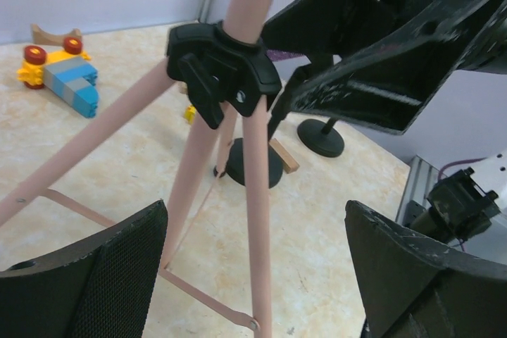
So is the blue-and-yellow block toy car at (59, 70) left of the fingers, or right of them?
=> left
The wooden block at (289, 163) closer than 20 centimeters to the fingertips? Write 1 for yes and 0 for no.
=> 0
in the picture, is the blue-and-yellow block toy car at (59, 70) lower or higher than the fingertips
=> higher
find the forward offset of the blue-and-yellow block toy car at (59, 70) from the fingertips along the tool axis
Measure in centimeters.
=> 32
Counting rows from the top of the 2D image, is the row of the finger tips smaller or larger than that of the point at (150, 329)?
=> smaller
